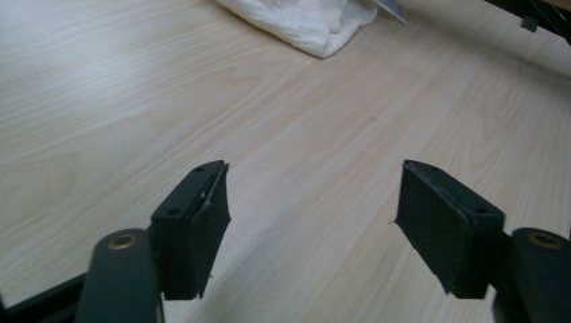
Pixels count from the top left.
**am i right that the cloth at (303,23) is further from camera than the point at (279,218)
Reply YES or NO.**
YES.

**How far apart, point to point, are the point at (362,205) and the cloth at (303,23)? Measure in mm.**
189 mm.

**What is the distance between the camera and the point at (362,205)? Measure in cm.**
18.0 cm.

